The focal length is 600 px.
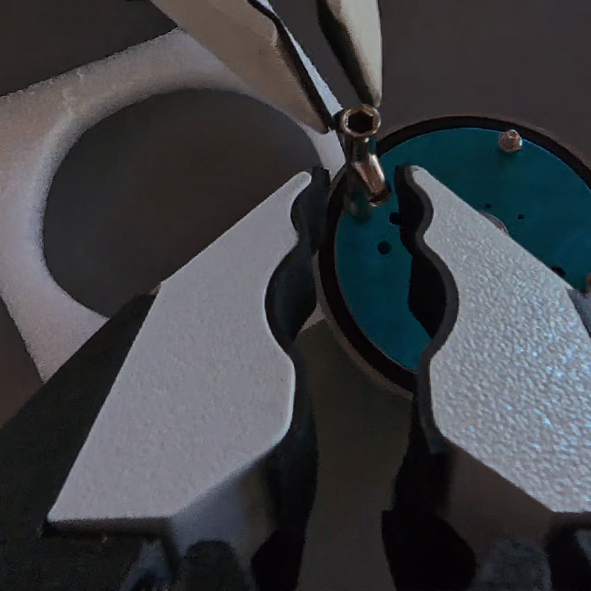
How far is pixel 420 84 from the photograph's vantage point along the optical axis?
21.5 cm

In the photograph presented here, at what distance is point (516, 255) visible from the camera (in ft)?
0.32

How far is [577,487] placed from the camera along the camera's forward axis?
0.217 ft

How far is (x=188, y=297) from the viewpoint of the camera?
0.10 metres

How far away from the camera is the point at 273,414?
7.8cm
